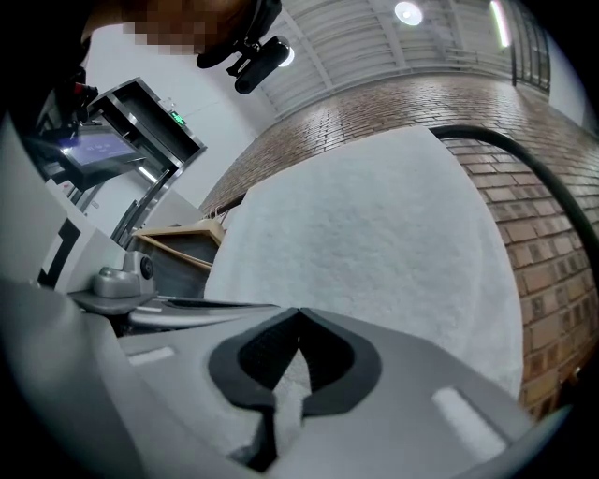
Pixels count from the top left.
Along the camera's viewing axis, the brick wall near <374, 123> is 0.66 m out.
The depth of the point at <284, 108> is 2.98 m.
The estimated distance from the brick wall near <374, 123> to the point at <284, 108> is 3.75 m.
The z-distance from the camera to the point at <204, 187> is 1.96 m.
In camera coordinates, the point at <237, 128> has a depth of 2.52 m.
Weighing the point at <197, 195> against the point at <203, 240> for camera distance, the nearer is the point at <203, 240>.
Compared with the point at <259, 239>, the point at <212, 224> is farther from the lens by 0.23 m.
